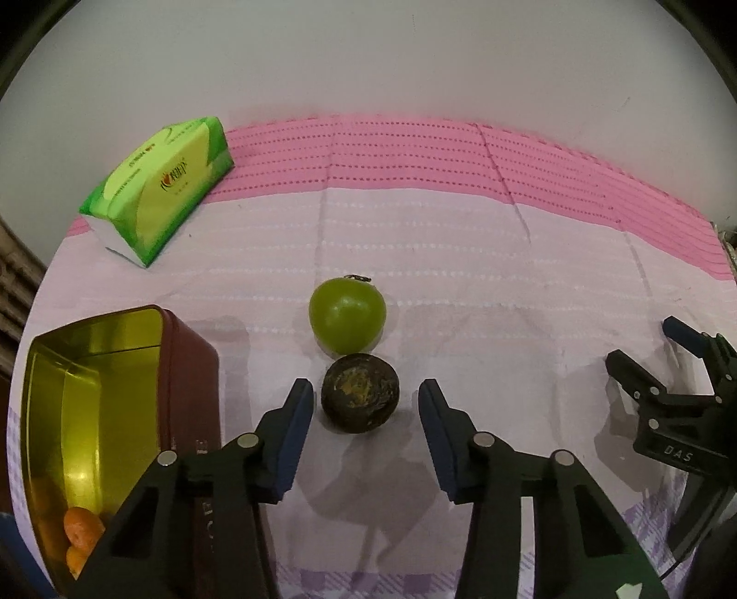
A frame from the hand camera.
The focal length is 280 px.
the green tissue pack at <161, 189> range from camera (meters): 0.163
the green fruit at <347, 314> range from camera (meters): 0.126
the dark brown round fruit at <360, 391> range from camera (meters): 0.119
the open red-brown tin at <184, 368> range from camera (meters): 0.109
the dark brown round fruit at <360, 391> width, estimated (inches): 1.4
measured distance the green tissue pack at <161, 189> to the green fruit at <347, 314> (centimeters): 18.4
